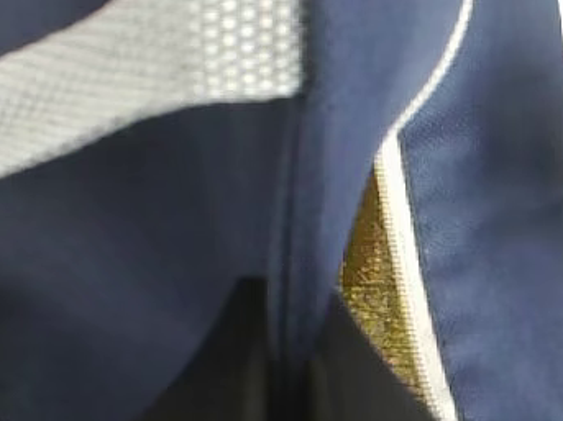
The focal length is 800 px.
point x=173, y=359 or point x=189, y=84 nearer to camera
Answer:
point x=189, y=84
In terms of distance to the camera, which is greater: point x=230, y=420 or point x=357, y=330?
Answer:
point x=357, y=330
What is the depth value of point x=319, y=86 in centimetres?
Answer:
9.4
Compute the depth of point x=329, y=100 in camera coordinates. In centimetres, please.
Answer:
9.5
